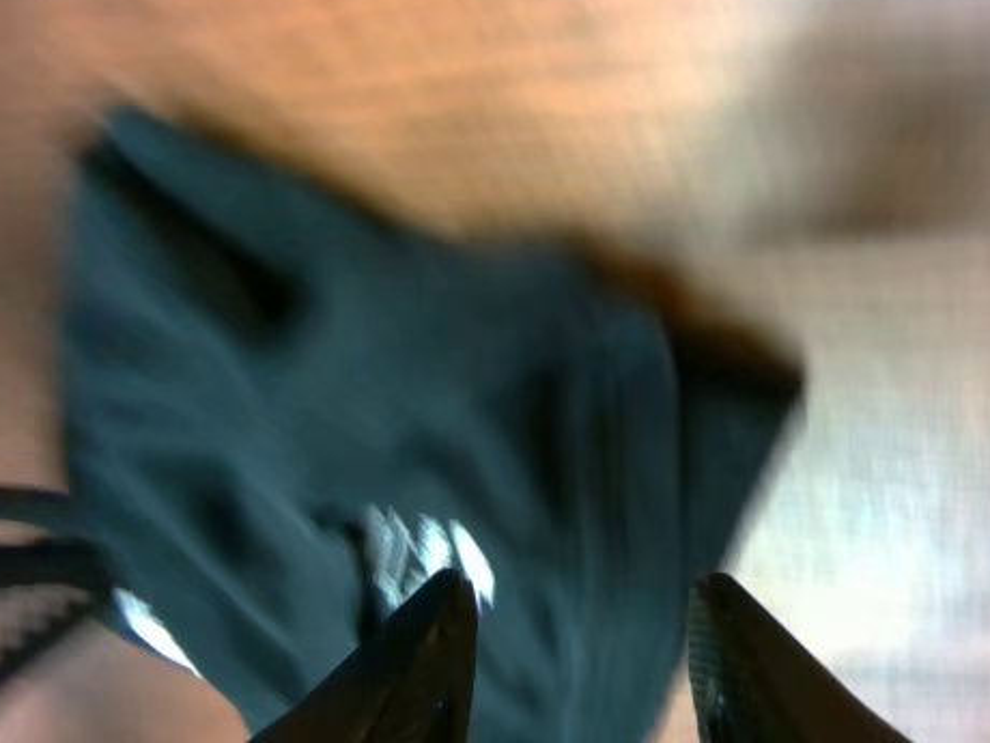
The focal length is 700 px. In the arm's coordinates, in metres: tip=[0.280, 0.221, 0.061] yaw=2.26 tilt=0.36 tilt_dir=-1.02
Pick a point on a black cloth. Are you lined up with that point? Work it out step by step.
Black cloth: pixel (330, 365)
Spot straight below the gripper: (684, 410)
Gap right in the image ≈ -0.091 m
Gap up in the image ≈ -0.002 m
Image right, in the arm's axes = (cos(yaw), sin(yaw)) = (cos(2.26), sin(2.26)) = (-0.636, 0.772)
Image up, in the arm's axes = (-sin(yaw), cos(yaw)) = (-0.772, -0.636)
Move = gap right * image right + gap up * image up = -0.091 * (-0.636, 0.772) + (-0.002) * (-0.772, -0.636) = (0.059, -0.069) m
Goal = tip + move = (0.280, 0.221) + (0.059, -0.069) = (0.339, 0.152) m
Distance to move = sqrt(0.059^2 + (-0.069)^2) = 0.091 m
Lined up (within 0.02 m)? 0.091 >= 0.02, so no
